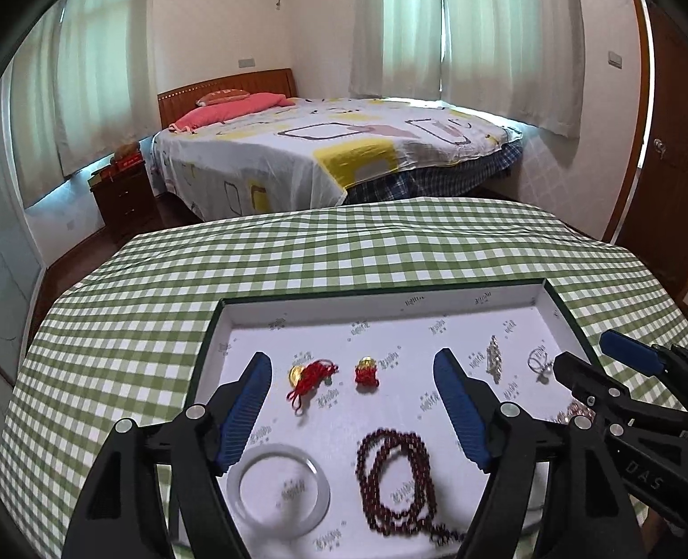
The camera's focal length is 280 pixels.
Estimate the camera's range to the surface at (371,390). Measure in inches. 7.7 inches
Estimate depth: the surface at (357,364). Measure in inches. 8.5 inches
Please compare the surface at (314,463) and the surface at (169,181) and say which is nearer to the camera. the surface at (314,463)
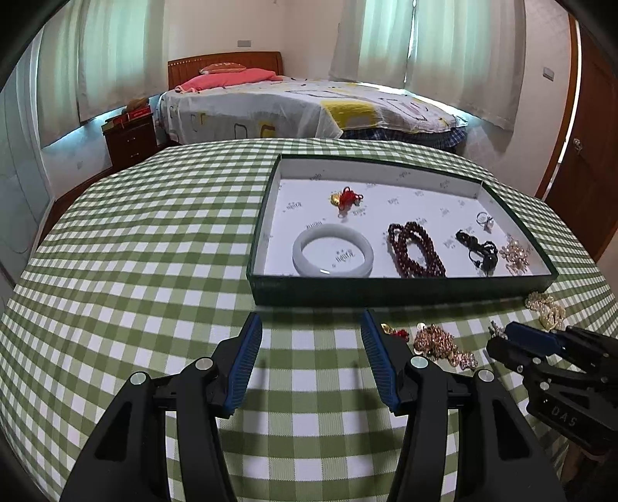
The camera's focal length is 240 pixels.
Estimate the camera's range to the surface at (425,185). Measure in inches. 12.3 inches
Estimate depth: the surface at (426,390). Measure in inches. 2.4 inches
Please compare the surface at (159,134) and the surface at (441,134) and say which is nearer to the camera. the surface at (441,134)
